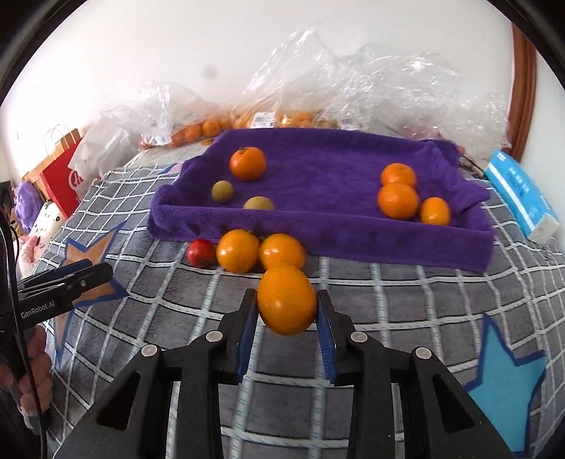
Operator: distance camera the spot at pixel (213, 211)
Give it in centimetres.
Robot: Looks like 16.5 centimetres.
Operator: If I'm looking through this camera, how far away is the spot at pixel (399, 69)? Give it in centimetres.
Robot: It's about 21.6 centimetres away.
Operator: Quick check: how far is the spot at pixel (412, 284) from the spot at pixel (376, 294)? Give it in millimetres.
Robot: About 35 millimetres apart.
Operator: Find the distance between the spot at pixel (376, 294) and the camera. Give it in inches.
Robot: Close to 5.8 inches.
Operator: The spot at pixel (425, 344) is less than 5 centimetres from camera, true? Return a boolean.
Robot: false
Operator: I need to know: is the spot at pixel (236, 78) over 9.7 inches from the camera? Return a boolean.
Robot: true
